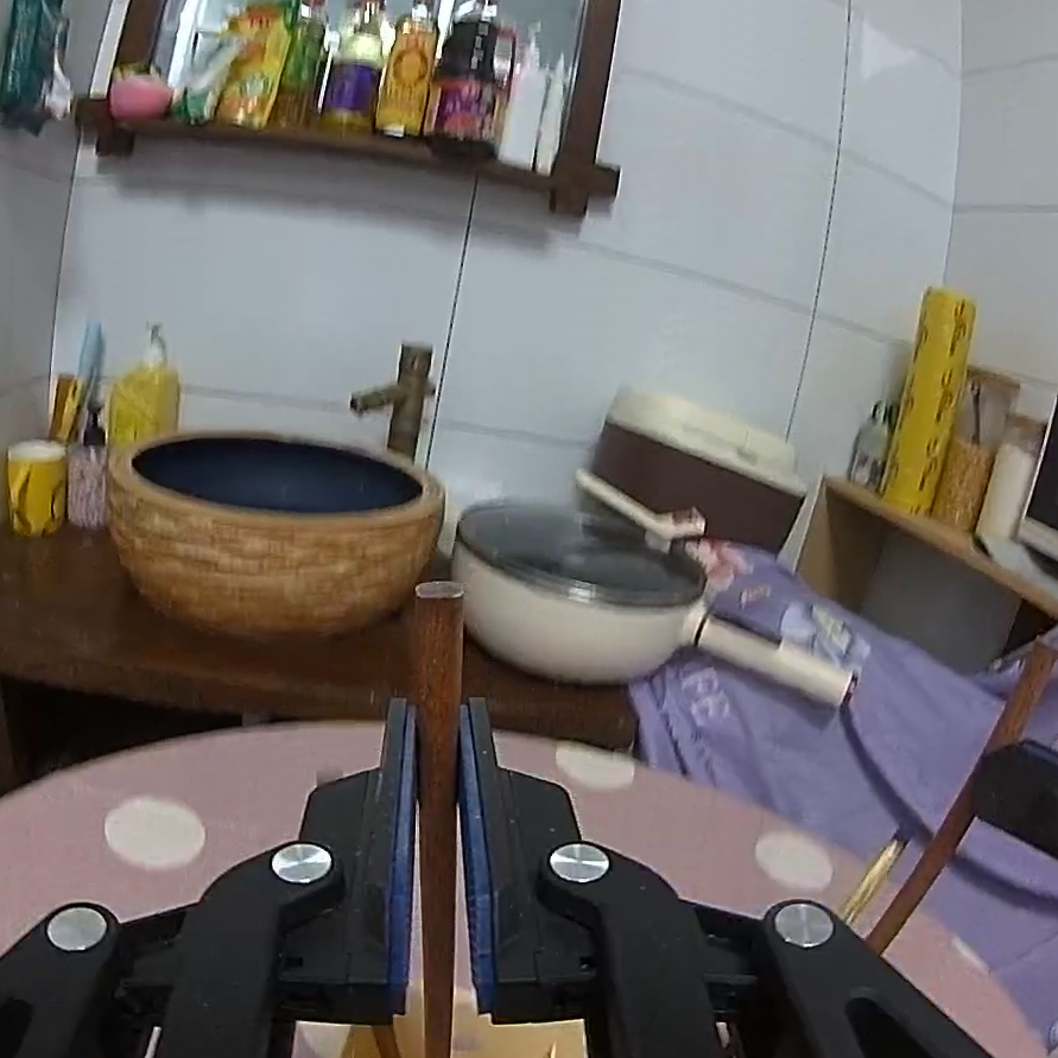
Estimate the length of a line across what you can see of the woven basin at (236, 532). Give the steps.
Real size ≈ 33.7 cm
Edges: (110, 526), (432, 547)
Size in the image = √((432 - 110)² + (547 - 526)²) = 323 px
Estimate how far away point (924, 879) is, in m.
0.134
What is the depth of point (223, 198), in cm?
94.4
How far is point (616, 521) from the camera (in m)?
0.883
